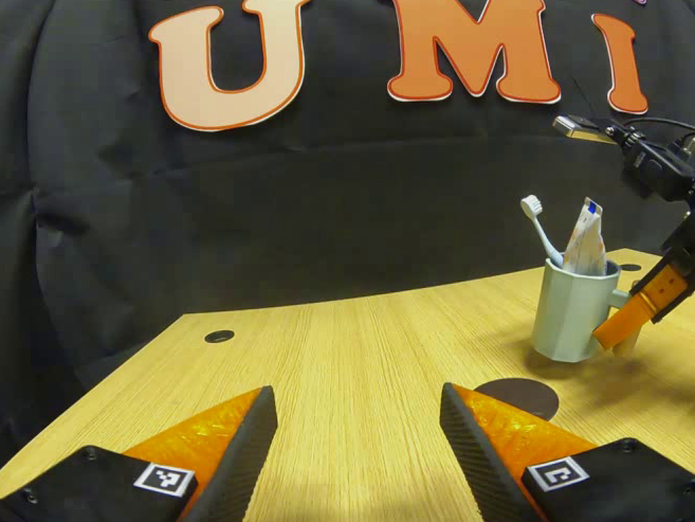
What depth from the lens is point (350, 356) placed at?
467mm

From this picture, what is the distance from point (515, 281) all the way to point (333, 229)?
1.282ft

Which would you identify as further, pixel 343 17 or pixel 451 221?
pixel 451 221

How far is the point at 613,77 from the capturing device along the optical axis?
478mm

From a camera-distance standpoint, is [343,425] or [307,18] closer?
[343,425]

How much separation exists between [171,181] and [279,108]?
0.784 feet

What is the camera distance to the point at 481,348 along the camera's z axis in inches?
17.13

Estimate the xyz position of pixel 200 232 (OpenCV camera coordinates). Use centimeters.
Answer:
(-26.6, -5.6, 56.9)

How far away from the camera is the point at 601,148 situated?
21.98 inches

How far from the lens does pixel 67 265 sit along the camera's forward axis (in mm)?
476

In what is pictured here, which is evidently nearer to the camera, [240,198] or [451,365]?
[451,365]

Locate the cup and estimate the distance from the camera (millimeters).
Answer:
(572, 310), 279 millimeters

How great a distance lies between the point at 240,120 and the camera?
0.487 meters

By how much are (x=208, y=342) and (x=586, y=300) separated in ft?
1.779

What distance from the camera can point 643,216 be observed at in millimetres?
601

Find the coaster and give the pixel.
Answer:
(518, 397)

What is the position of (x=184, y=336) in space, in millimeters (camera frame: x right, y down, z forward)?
(-293, 156, 548)

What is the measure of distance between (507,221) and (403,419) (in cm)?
48.2

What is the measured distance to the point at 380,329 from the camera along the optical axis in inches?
21.03
